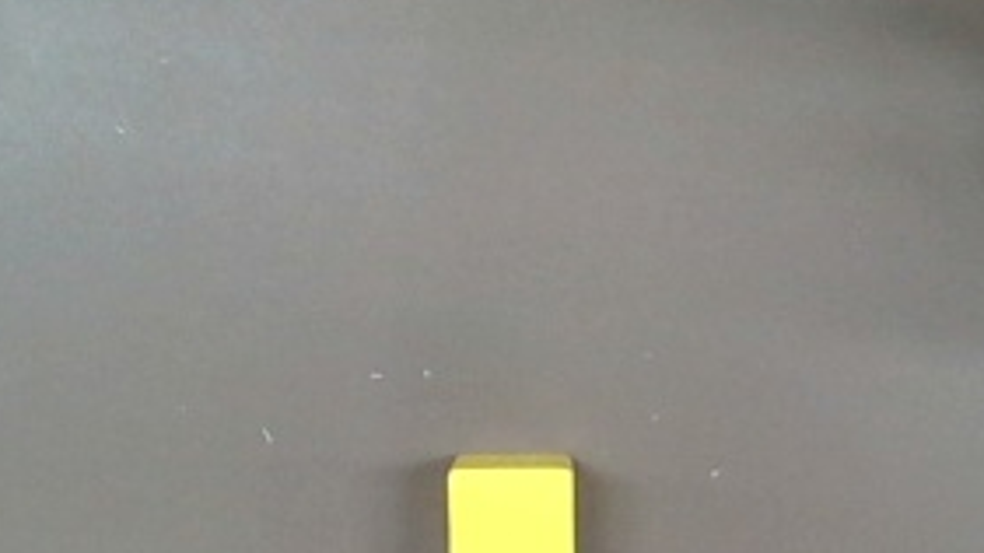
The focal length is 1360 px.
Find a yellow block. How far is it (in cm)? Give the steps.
Position in the image: (509, 498)
Endpoints: (449, 525), (572, 525)
Size in the image = 572 − 449 = 123 px
Actual size ≈ 4.9 cm
Depth = focal length × actual size ÷ size in the image = 1360 × 4.9 ÷ 123 = 54.2 cm
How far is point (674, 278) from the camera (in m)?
0.577
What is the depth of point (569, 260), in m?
0.577
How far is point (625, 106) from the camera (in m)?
0.570
